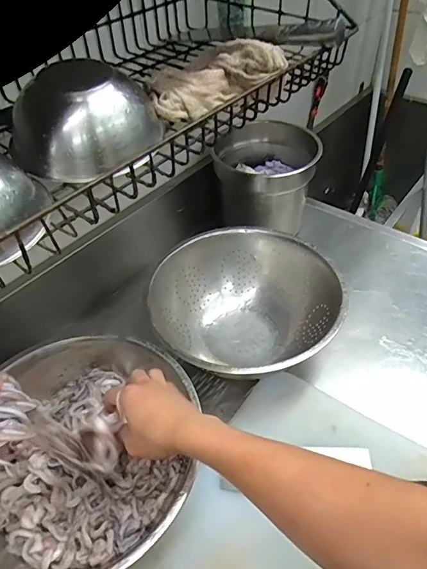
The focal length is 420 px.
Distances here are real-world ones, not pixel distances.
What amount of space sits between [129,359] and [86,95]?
405 mm

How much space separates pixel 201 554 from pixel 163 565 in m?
0.049

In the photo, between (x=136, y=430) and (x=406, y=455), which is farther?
(x=406, y=455)

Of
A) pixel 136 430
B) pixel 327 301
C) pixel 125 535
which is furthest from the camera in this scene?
pixel 327 301

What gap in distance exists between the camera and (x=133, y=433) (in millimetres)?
453

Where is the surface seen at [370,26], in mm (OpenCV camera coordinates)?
(493, -811, 1310)

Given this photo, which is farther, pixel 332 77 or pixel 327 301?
pixel 332 77

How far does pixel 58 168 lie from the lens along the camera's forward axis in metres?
0.439

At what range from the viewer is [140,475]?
1.835 ft

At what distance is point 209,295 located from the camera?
0.832 meters

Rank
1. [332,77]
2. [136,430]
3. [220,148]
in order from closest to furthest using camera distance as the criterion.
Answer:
[136,430]
[220,148]
[332,77]

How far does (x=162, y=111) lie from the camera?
0.502 metres

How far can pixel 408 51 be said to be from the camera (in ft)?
3.863

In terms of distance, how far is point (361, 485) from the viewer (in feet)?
1.095

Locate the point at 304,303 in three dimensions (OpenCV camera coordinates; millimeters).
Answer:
(164, 34, 750)

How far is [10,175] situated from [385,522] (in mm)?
419

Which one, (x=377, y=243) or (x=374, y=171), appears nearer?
(x=377, y=243)

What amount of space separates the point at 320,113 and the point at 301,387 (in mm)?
1284

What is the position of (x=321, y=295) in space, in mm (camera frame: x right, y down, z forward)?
(190, 19, 734)

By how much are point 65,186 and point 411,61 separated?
1167 millimetres

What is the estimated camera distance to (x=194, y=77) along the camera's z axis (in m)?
0.535

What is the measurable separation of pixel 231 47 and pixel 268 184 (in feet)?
1.230

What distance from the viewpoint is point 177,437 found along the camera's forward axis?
16.85 inches
